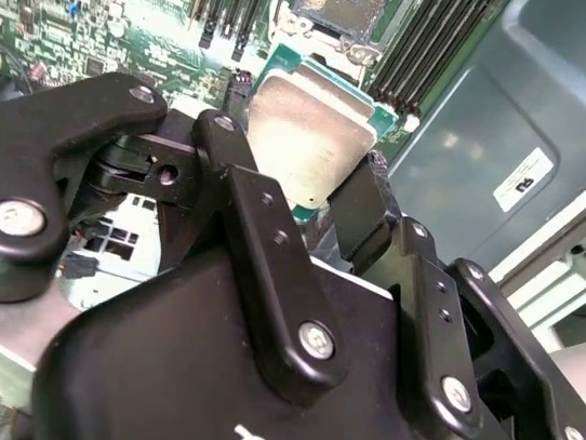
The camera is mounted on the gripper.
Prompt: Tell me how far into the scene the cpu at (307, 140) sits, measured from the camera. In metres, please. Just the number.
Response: 0.146

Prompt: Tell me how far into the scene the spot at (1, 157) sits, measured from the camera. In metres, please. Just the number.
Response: 0.066

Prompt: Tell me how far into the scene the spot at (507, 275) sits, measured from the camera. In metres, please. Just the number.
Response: 0.194

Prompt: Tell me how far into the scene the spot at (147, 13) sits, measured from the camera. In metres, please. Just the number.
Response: 0.255

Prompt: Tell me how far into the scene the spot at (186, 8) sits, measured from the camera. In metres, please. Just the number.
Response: 0.254

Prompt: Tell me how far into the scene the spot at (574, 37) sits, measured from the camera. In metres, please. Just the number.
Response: 0.212

